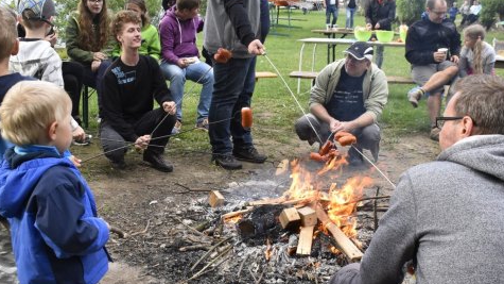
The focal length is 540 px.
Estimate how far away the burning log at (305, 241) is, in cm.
398.0
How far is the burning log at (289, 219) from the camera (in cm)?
409.4
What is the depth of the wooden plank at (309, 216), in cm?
410.2
